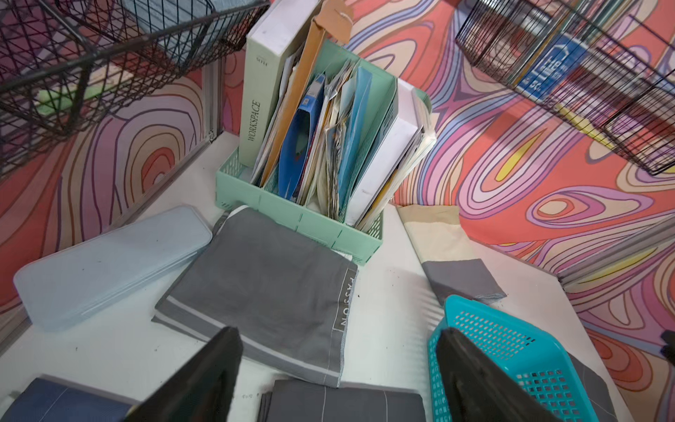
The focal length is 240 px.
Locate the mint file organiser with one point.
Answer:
[318,222]

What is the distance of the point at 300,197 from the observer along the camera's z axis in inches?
19.15

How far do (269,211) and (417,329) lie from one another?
35.9cm

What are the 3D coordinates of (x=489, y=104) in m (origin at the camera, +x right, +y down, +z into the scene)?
(0.332, -0.212, 0.517)

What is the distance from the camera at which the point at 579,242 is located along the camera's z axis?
28.21 inches

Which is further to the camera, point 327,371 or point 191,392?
point 327,371

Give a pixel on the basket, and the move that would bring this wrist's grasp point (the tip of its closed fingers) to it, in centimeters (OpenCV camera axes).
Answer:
(511,340), offset (33.1, 18.7, 35.5)

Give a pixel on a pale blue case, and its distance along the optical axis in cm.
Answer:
(109,263), 31.7 cm

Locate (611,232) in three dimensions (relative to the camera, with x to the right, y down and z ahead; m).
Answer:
(0.788, 0.067, 0.677)

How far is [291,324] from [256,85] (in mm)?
343

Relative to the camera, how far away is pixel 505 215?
2.269ft

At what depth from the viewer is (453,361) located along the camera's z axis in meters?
0.084

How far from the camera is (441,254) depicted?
599 mm

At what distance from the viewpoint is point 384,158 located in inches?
16.52

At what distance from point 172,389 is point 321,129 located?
0.371 metres

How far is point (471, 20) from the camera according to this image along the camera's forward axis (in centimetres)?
43.0

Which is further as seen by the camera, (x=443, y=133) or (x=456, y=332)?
(x=443, y=133)

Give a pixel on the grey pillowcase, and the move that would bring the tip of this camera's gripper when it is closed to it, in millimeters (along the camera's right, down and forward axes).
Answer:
(263, 288), offset (-127, 79, 305)

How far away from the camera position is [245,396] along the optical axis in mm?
309

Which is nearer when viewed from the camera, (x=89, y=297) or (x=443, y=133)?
(x=89, y=297)

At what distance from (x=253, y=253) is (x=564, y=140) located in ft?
2.363
